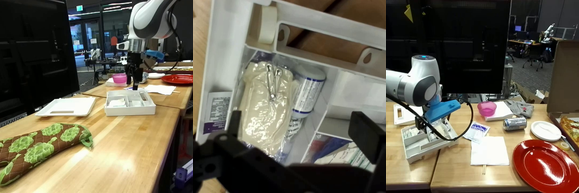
Operator: How far does the white bottle near x=308, y=94 lie from the point of view of this shot?
Robot: From the viewpoint of this photo, the white bottle near x=308, y=94 is 0.204 m away.
Operator: Is point x=243, y=112 farther from the camera than point x=318, y=12, or is it the other way around?
Robot: Comparing how far point x=243, y=112 and point x=318, y=12 are from the camera, the farther is point x=243, y=112.
Operator: Do you think point x=248, y=142 or point x=369, y=34 is closer to the camera?
Robot: Of point x=248, y=142 and point x=369, y=34, the camera is closer to point x=369, y=34.
Operator: What's the depth to point x=298, y=113?
Robot: The picture puts point x=298, y=113 at a depth of 0.213 m.
Operator: Point x=343, y=38 is how far from the camera?
Robot: The distance from the camera to point x=343, y=38 is 0.175 m.
Operator: Find the depth of point x=215, y=75.
Robot: The range from the camera to point x=215, y=75 is 0.212 m.
Operator: Compute the norm of the vector from point x=215, y=75 to the white bottle near x=308, y=94.
Robot: Point x=215, y=75 and the white bottle near x=308, y=94 sit about 0.104 m from each other.
